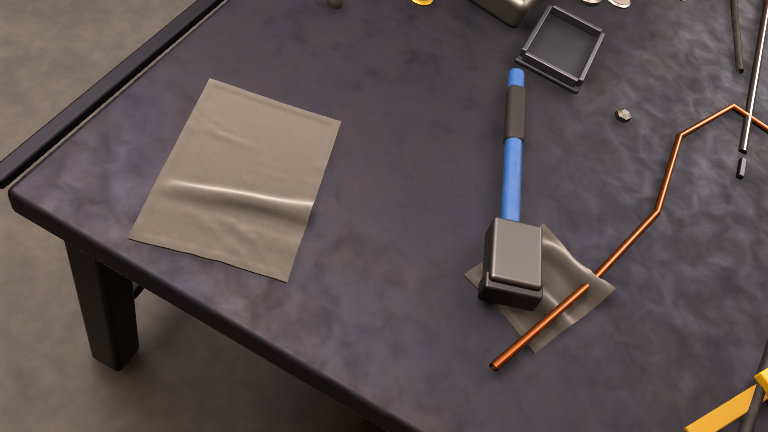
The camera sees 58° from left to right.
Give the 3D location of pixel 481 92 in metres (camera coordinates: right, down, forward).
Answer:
(0.207, -0.262, 1.476)

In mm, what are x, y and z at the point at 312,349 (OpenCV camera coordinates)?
(-109, 203, 1058)

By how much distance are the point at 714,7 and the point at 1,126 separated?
2082 millimetres

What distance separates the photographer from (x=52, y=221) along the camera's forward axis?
1.083 metres

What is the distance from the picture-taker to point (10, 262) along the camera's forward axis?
1.862m

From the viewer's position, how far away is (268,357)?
3.519 ft

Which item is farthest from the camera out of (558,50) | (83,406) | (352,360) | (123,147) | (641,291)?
(83,406)

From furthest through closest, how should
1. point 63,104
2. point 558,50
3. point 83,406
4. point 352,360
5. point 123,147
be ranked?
point 63,104 → point 83,406 → point 558,50 → point 123,147 → point 352,360

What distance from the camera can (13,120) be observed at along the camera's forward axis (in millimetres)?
2113

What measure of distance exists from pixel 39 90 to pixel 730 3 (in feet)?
6.801

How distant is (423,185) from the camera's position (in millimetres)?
1293

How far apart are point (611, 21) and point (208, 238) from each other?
1178mm

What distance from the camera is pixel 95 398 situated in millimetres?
1720

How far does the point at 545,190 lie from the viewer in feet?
4.465

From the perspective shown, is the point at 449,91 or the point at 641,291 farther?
the point at 449,91

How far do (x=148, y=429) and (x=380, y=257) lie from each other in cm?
90.2

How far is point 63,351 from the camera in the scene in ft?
5.792

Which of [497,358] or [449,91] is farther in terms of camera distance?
[449,91]

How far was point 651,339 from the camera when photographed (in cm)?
122.1

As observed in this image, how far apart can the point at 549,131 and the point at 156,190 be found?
0.799 metres

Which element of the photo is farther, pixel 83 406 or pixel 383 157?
pixel 83 406

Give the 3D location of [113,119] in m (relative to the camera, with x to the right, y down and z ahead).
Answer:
(-0.470, -0.168, 1.208)

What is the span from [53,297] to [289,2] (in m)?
1.011
